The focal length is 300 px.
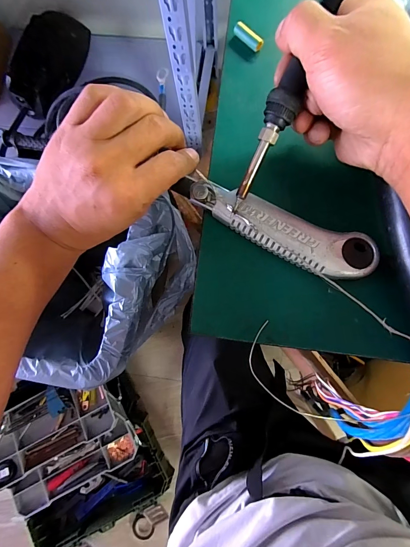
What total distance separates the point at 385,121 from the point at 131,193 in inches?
5.87

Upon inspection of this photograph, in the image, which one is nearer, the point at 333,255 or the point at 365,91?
the point at 365,91

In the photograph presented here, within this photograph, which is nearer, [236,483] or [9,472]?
[236,483]

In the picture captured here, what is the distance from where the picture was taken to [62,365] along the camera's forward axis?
53.0 centimetres

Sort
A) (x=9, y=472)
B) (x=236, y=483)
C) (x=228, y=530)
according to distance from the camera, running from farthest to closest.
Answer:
(x=9, y=472)
(x=236, y=483)
(x=228, y=530)

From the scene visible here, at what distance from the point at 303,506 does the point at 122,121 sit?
385mm

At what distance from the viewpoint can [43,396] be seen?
867 millimetres

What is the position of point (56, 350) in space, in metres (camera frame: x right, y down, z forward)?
(-0.283, 0.147, 0.574)

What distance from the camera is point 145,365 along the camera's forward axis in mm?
1038

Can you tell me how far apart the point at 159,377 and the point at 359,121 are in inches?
40.06

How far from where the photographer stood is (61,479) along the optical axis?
0.857m

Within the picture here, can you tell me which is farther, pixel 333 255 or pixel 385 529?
pixel 385 529

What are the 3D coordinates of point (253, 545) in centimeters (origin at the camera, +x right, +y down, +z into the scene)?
(4.7, 25.9, 28.8)

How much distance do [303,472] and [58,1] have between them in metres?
1.451

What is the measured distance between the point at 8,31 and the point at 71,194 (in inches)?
51.66

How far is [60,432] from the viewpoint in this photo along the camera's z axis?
85.0cm

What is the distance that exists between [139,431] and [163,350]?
26.2 centimetres

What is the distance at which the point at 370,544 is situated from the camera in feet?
0.844

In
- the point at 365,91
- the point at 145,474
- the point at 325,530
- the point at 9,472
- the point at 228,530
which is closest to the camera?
the point at 365,91

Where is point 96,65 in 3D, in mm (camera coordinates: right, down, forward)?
(-388, -744, 1067)

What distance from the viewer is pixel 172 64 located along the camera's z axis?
0.680 m

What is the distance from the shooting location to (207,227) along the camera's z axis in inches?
9.77

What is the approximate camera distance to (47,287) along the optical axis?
225mm
